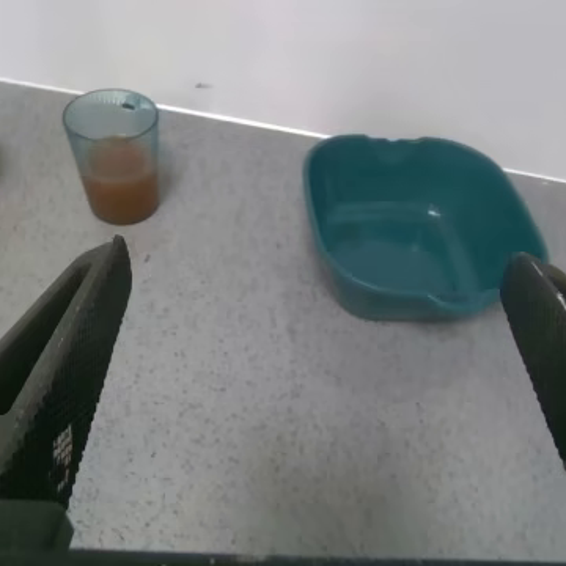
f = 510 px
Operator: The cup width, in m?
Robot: 0.073 metres.
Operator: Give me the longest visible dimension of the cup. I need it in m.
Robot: 0.127 metres.
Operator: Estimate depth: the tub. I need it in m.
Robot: 0.560 metres.
